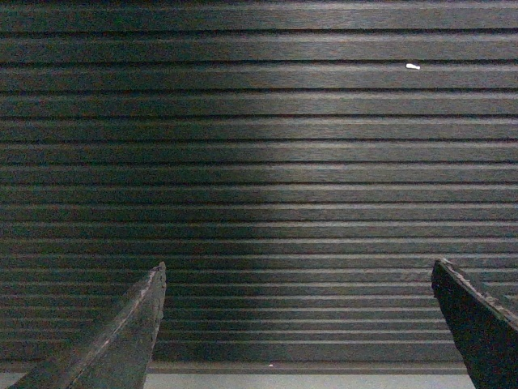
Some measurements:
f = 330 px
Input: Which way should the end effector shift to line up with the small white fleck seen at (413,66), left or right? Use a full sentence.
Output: For alignment with the small white fleck seen at (413,66), the direction of travel is right.
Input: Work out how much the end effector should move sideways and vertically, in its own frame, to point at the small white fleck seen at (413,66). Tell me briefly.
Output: You'd move 4.4 in to the right and 1.2 in up.
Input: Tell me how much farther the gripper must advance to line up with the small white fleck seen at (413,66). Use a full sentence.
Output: The approach-axis offset between the TCP and the small white fleck seen at (413,66) is 8.6 in.
